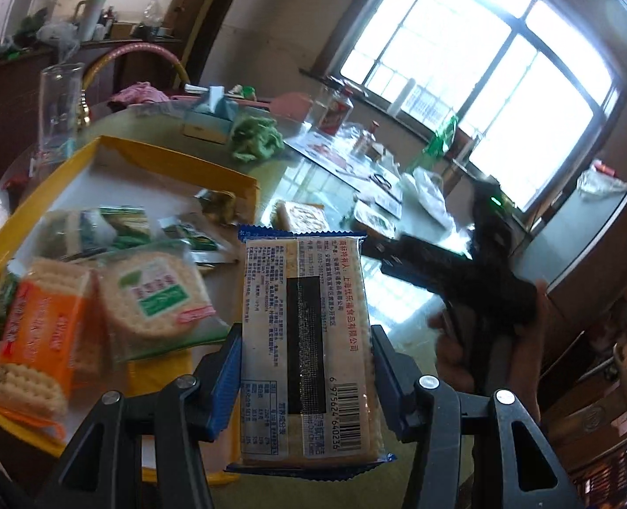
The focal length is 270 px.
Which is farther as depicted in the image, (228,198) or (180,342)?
(228,198)

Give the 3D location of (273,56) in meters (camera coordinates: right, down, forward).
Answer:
(-0.255, -1.305, 1.427)

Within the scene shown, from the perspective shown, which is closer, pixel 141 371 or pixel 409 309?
pixel 141 371

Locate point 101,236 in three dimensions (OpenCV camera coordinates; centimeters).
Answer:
(-17.4, -1.6, 17.3)

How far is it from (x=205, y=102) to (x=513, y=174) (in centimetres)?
187.7

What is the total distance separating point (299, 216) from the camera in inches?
12.40

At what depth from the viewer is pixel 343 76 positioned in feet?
4.952

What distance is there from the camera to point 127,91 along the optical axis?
0.446 m

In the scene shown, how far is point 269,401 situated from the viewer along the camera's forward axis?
0.294 feet

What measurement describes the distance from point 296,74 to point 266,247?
176.8cm

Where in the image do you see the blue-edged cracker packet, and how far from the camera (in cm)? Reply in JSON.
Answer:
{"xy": [308, 348], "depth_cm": 10.0}

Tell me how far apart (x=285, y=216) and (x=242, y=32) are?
1.878 m

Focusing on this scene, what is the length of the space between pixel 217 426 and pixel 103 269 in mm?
144

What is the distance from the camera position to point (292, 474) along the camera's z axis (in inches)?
3.02

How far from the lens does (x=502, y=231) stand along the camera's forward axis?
171 millimetres

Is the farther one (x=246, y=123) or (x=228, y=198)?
(x=246, y=123)

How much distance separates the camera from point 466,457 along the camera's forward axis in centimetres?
24.2

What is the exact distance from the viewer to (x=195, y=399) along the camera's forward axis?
0.069 metres
